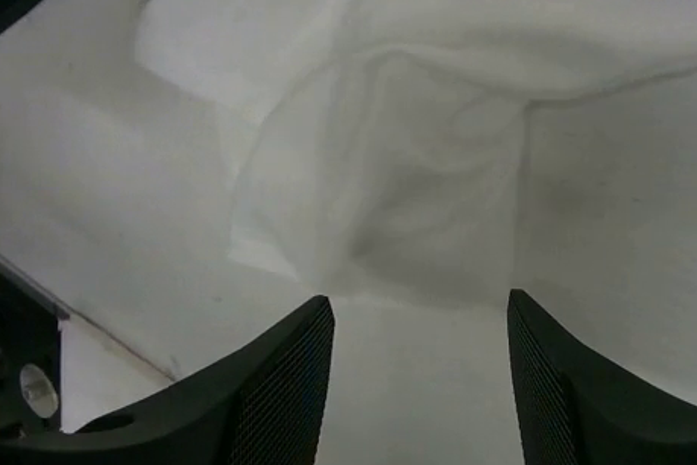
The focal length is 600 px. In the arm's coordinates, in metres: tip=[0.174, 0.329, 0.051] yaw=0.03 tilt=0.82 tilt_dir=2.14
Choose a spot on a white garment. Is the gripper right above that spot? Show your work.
White garment: pixel (380, 9)
Spot straight below the gripper: (477, 274)
Error right in the picture ≈ -0.029 m
Error up in the picture ≈ 0.077 m
Picture right, in the arm's axes = (cos(yaw), sin(yaw)) = (cos(0.03), sin(0.03)) = (1.000, 0.030)
Picture up, in the arm's axes = (-sin(yaw), cos(yaw)) = (-0.030, 1.000)
Move = error right × picture right + error up × picture up = -0.029 × (1.000, 0.030) + 0.077 × (-0.030, 1.000) = (-0.031, 0.076) m
New position = tip + move = (0.174, 0.329) + (-0.031, 0.076) = (0.143, 0.405) m
Length of the move = √((-0.031)² + 0.076²) = 0.082 m
Lined up (within 0.02 m)? 0.082 ≥ 0.02, so no
